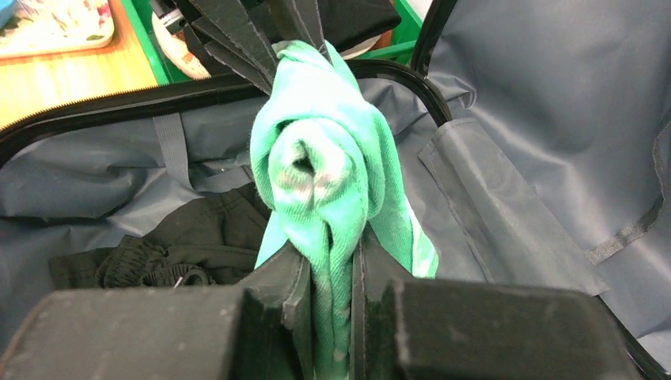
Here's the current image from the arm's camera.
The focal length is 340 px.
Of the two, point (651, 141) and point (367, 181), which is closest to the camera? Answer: Point (367, 181) sits closer.
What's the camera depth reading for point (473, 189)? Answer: Around 33.9 cm.
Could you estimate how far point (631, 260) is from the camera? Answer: About 31.0 cm from the camera.
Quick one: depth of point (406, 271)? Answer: Roughly 9.0 cm from the viewpoint.
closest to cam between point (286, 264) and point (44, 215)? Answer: Point (286, 264) is in front.
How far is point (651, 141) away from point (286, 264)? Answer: 34.4 cm
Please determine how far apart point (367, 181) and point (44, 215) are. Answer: I get 30.0 cm.
